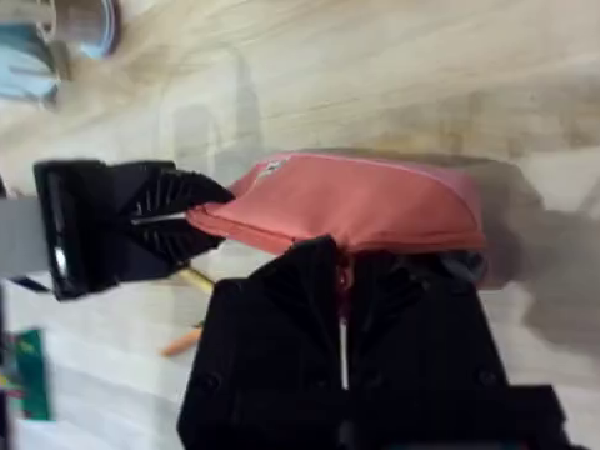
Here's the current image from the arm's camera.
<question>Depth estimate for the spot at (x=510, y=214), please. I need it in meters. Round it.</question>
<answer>Maybe 0.27 meters.</answer>
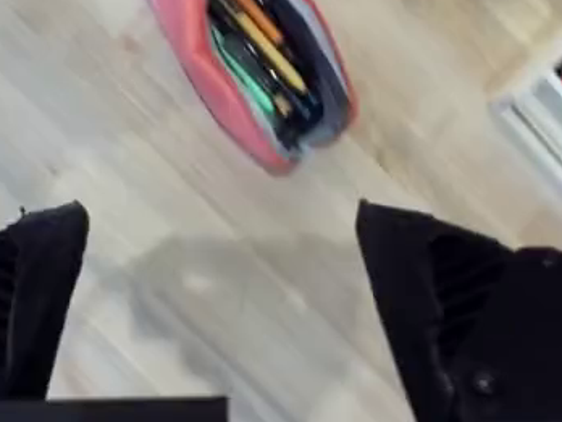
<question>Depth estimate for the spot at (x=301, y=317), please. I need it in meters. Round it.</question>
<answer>Maybe 0.54 meters.</answer>
